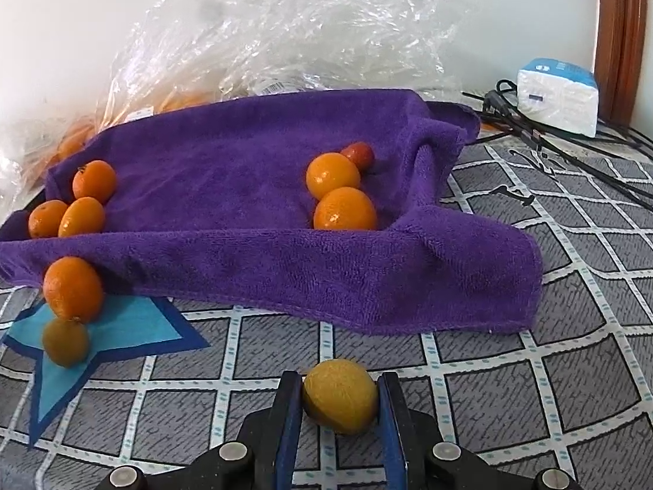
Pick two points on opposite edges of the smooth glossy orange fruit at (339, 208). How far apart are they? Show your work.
Real size ≈ 2.8 cm
Opposite edges: (316, 208), (374, 208)
Size in pixels = 374 - 316 = 58 px
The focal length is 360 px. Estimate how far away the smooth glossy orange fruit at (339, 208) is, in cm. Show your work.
Depth = focal length · real size / size in pixels = 360 · 2.8 / 58 = 17.4 cm
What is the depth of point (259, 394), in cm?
13.8
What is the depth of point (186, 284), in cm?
16.8
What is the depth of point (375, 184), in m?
0.224
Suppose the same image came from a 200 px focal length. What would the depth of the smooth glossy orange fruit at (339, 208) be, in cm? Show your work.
Depth = focal length · real size / size in pixels = 200 · 2.8 / 58 = 9.7 cm
